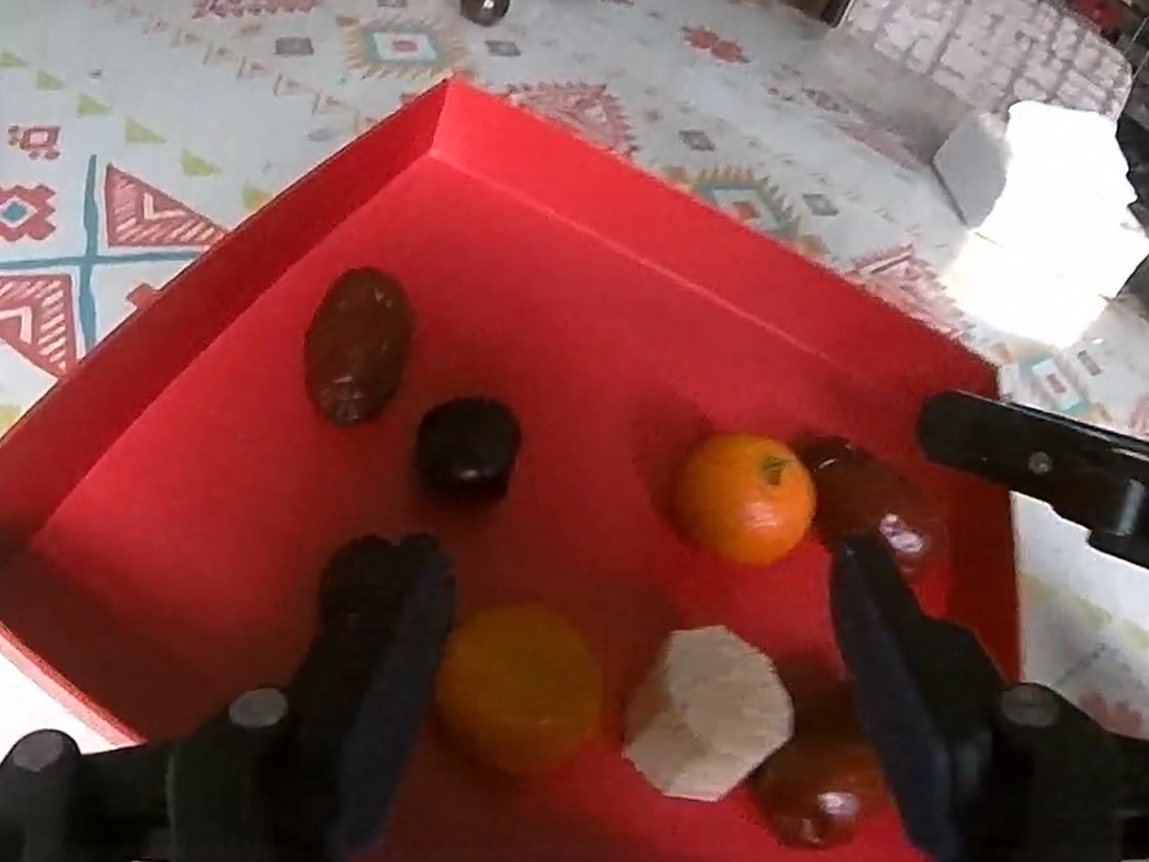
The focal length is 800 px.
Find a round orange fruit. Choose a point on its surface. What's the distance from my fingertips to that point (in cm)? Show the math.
Where the fingertips would meet: pixel (643, 549), depth ≈ 13.1 cm
Round orange fruit: pixel (747, 494), depth ≈ 19.4 cm
Forward = object depth - fingertip depth = 19.4 - 13.1 = 6.3 cm
Right of the fingertips ≈ 2.6 cm
Down from the fingertips ≈ 0.3 cm
Total distance = sqrt(forward^2 + right^2 + down^2) = sqrt(6.3^2 + 2.6^2 + 0.3^2) = 6.8 cm
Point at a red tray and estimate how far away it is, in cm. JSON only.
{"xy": [148, 529], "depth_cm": 15.0}
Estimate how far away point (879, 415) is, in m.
0.283
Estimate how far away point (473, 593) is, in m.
0.175
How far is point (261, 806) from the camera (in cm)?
5.9
